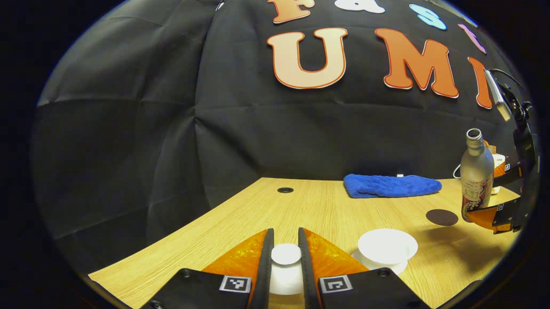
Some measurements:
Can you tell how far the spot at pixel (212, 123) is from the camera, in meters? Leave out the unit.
0.673

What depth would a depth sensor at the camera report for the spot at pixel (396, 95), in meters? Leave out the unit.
0.467

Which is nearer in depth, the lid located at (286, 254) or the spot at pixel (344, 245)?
lid located at (286, 254)

